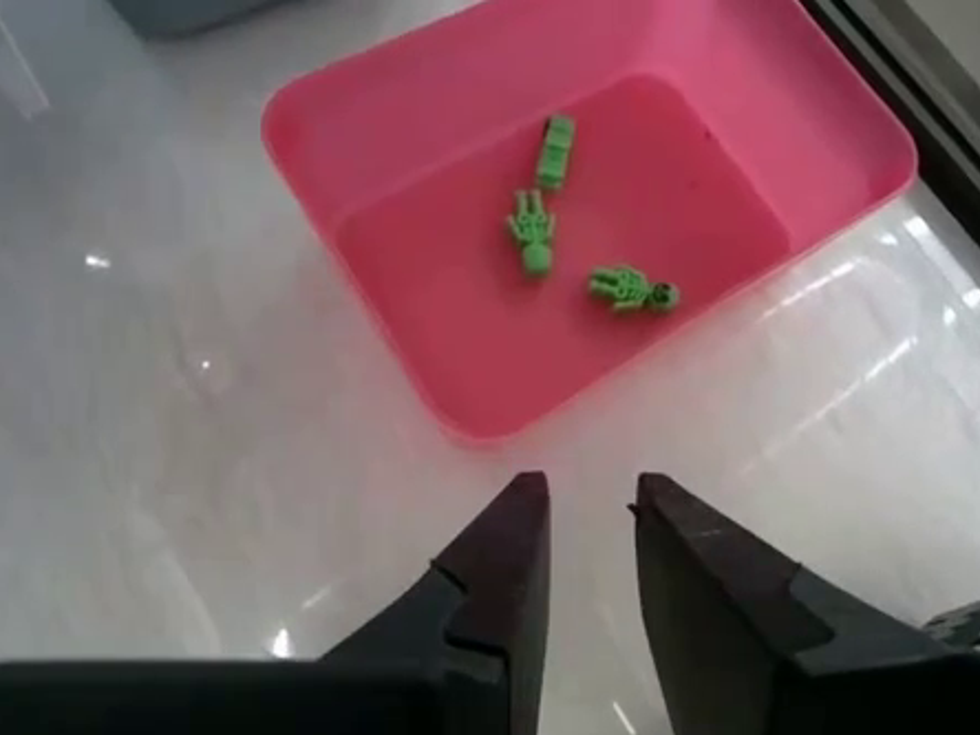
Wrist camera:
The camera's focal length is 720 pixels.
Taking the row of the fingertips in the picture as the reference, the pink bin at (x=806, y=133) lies above it.
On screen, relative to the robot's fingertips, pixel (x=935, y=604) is lower.
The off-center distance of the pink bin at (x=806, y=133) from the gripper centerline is 8.9 cm right.
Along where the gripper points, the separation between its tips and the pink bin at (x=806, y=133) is 19.0 cm.
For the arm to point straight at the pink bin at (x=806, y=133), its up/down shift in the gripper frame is 5.3 cm up.
